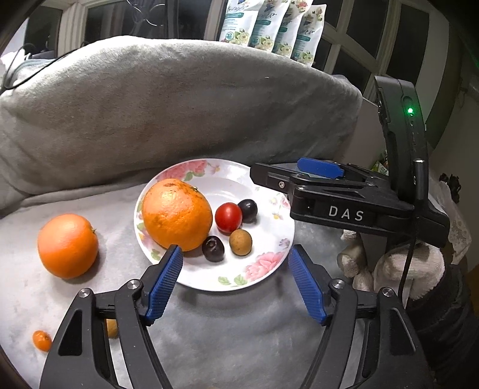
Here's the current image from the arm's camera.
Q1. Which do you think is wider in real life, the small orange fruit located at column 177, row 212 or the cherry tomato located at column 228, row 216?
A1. The small orange fruit

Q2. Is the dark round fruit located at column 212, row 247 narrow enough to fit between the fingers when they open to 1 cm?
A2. No

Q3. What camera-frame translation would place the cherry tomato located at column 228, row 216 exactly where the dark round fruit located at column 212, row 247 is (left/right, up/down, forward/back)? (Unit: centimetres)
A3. Left by 2 cm, then down by 3 cm, then back by 2 cm

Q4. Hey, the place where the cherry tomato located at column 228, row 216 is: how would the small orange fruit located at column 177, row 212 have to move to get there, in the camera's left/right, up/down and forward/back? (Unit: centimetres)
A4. Right by 4 cm, then down by 1 cm, then forward by 5 cm

